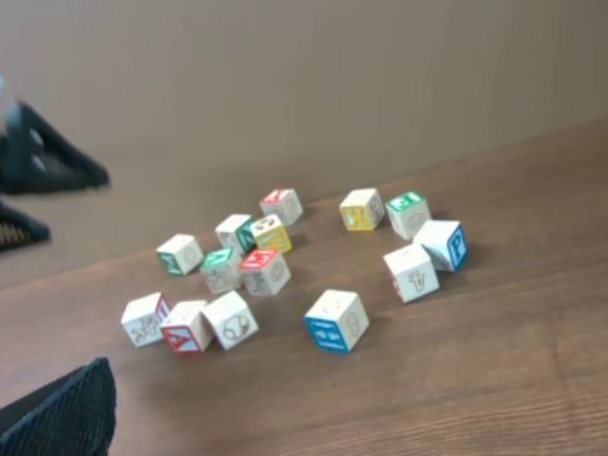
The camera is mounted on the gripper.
> Which way should I jog the tool to line it up with the cream picture cube seen at (x=409, y=260), left or right?
(1) right (2) left
(1) right
